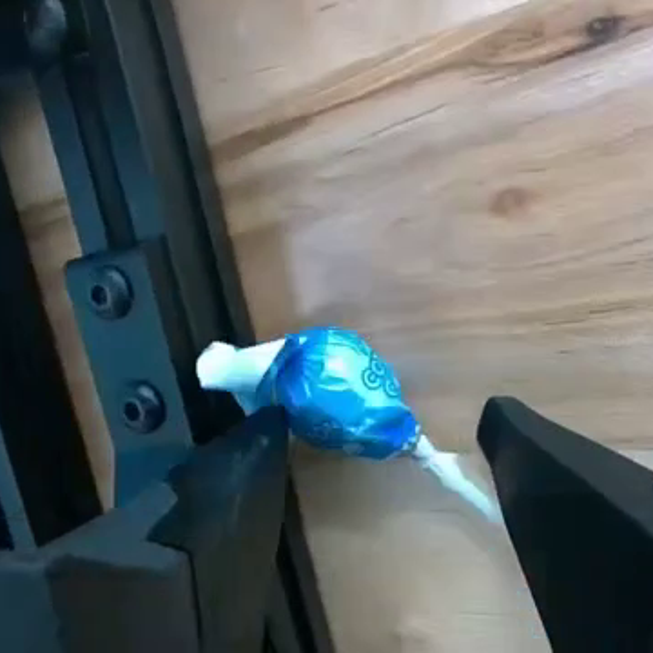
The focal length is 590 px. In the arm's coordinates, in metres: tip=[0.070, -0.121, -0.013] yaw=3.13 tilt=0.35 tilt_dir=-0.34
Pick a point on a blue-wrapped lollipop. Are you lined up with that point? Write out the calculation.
Blue-wrapped lollipop: at (316, 372)
Spot straight below the gripper: (401, 434)
Gap right in the image: about -0.011 m
Gap up in the image: about 0.014 m
Image right, in the arm's axes = (cos(yaw), sin(yaw)) = (cos(3.13), sin(3.13)) = (-1.000, 0.012)
Image up, in the arm's axes = (-sin(yaw), cos(yaw)) = (-0.012, -1.000)
Move = gap right * image right + gap up * image up = -0.011 * (-1.000, 0.012) + 0.014 * (-0.012, -1.000) = (0.011, -0.014) m
Target = tip + move = (0.070, -0.121) + (0.011, -0.014) = (0.081, -0.135) m
Length of the move = sqrt(0.011^2 + (-0.014)^2) = 0.018 m
Lined up (within 0.02 m)? 0.018 < 0.02, so yes
